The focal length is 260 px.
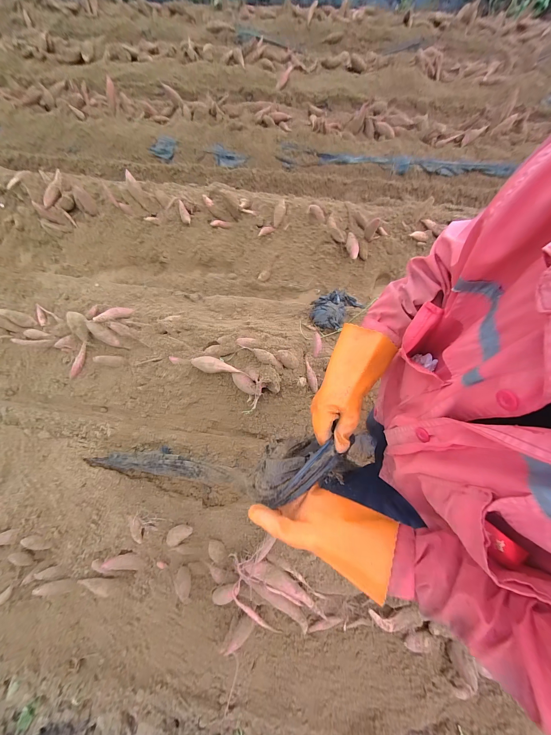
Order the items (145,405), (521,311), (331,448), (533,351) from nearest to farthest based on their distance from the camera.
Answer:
(533,351) < (521,311) < (331,448) < (145,405)

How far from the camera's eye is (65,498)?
1.047 metres

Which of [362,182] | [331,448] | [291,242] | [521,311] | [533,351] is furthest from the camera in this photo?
[362,182]

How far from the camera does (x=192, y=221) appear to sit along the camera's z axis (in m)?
1.601

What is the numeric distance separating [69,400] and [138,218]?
113.7 cm

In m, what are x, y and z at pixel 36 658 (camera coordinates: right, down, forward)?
(-0.914, 1.112, 0.987)

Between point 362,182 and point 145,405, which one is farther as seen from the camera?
point 362,182

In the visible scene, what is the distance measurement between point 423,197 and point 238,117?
1.453m

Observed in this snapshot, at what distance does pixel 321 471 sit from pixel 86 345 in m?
1.329

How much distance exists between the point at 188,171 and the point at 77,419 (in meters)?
1.783

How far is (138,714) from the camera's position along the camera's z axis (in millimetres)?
918

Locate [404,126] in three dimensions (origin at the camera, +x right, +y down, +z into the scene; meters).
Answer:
(0.976, -1.823, 1.957)

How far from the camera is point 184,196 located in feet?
5.381

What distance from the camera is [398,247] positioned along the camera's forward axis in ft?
5.140

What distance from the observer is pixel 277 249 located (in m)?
1.577

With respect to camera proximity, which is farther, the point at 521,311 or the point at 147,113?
the point at 147,113

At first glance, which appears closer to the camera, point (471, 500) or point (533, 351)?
point (533, 351)

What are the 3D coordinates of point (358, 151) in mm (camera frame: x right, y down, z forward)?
(615, -1602, 1917)

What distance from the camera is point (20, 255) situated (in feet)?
5.351

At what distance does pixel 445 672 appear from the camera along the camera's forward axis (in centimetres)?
83.6

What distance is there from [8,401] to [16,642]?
3.313ft

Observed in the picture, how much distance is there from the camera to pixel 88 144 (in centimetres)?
187.8

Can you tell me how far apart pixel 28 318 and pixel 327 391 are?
173.6 centimetres
